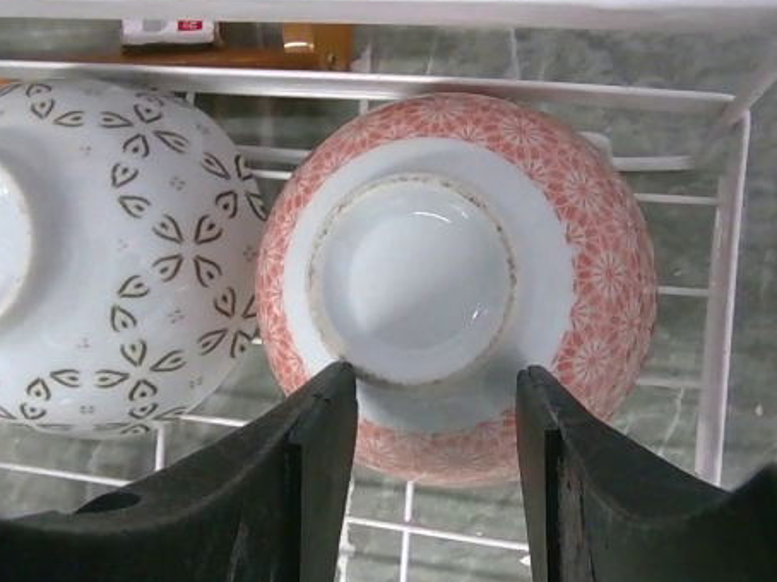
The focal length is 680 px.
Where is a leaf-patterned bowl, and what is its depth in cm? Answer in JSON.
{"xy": [84, 216], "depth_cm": 16.9}
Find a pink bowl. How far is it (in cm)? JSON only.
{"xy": [480, 165], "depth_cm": 15.2}
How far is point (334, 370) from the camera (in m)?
0.139
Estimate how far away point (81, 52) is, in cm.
27.3
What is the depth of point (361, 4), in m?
0.145
